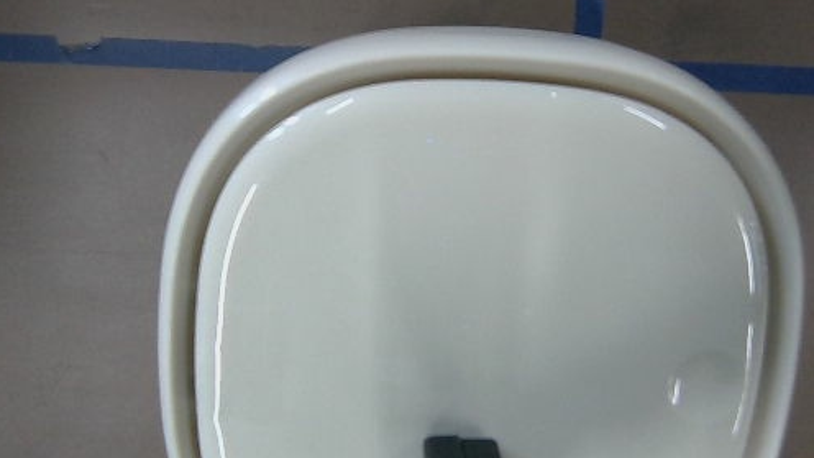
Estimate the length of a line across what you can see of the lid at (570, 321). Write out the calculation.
True size ~ 12.8 cm
Opposite edges: (191, 316), (788, 324)
Size in the image = sqrt((788 - 191)**2 + (324 - 316)**2) = 597 px
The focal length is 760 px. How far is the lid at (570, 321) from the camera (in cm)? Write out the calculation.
Depth = focal length * true size / size in the image = 760 * 12.8 / 597 = 16.3 cm
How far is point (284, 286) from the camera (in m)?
0.15
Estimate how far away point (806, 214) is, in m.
0.28
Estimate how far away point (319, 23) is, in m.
0.27
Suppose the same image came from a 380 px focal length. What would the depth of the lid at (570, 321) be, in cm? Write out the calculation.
Depth = focal length * true size / size in the image = 380 * 12.8 / 597 = 8.1 cm
